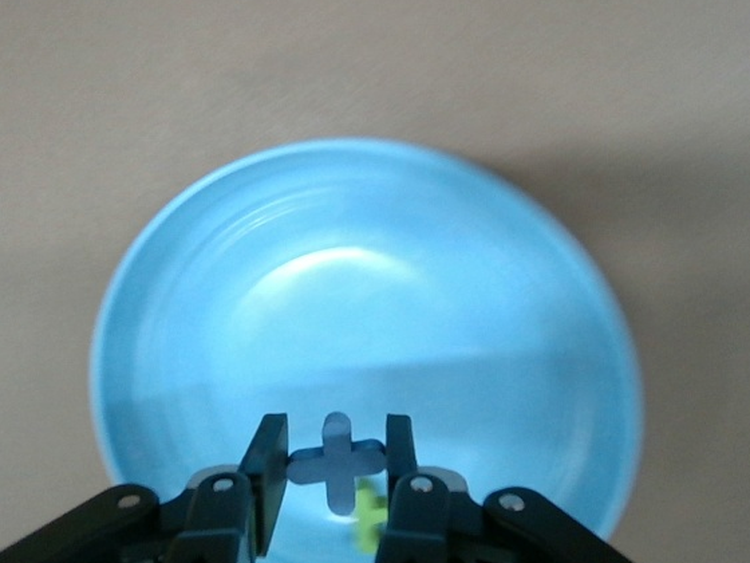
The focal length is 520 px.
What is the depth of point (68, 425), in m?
0.237
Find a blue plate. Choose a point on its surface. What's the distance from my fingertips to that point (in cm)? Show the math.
Where the fingertips would meet: pixel (334, 463), depth ≈ 16.4 cm
Blue plate: pixel (364, 278), depth ≈ 19.8 cm
Ahead = object depth - fingertip depth = 19.8 - 16.4 = 3.4 cm
Right of the fingertips ≈ 0.9 cm
Down from the fingertips ≈ -5.8 cm
Straight-line distance = √(ahead² + right² + down²) = √(3.4² + 0.9² + (-5.8)²) = 6.8 cm
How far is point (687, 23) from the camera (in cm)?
17.1
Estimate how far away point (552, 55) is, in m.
0.178
